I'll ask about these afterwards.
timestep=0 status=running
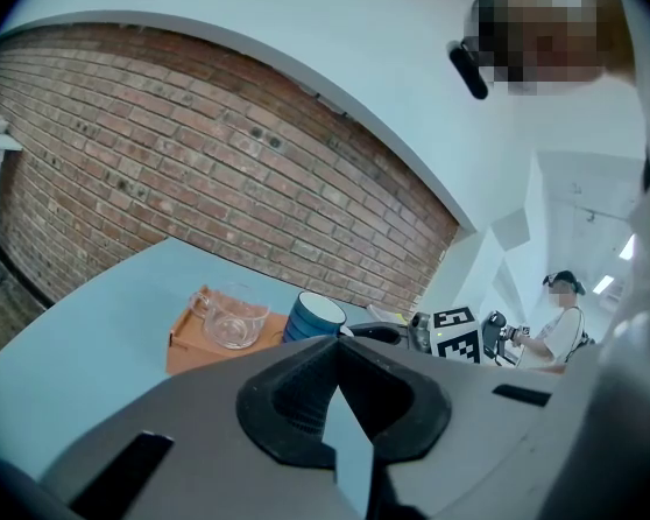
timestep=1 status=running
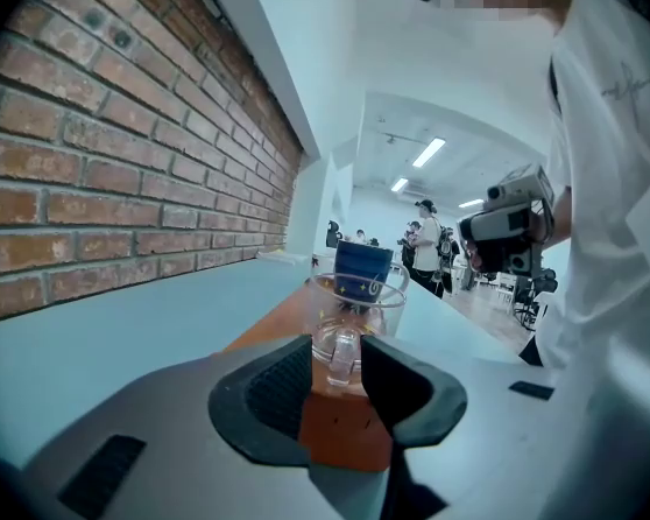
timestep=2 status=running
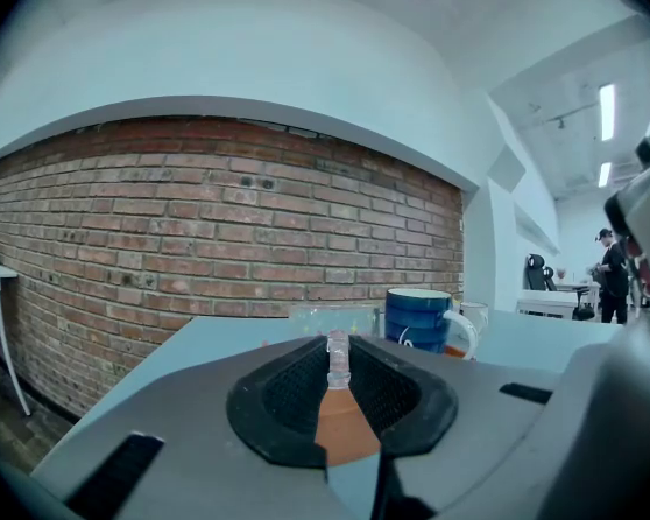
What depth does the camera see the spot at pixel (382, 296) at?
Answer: 0.665 m
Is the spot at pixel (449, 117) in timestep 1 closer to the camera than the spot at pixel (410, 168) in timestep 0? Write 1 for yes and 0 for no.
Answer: 0
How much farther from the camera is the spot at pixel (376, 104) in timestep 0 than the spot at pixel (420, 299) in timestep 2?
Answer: 0.281 m
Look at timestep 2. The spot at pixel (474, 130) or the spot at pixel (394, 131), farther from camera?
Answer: the spot at pixel (474, 130)
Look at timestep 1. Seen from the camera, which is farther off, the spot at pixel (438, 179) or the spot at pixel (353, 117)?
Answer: the spot at pixel (438, 179)
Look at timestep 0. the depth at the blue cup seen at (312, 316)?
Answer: 0.213 m
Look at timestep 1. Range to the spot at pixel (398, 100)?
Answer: 1.069 m
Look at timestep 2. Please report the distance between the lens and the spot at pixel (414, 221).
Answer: 0.728 m
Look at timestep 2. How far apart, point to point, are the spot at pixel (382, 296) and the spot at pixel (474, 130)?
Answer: 1.194 m
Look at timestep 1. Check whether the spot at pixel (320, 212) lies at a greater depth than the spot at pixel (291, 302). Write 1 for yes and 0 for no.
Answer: 1
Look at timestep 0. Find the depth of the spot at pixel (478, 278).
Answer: 0.820 m
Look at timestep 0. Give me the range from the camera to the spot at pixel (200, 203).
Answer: 0.498 m
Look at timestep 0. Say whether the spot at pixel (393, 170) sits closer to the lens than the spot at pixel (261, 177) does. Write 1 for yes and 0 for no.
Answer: 0
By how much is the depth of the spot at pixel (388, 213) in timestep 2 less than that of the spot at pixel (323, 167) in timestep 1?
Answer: 0.365 m
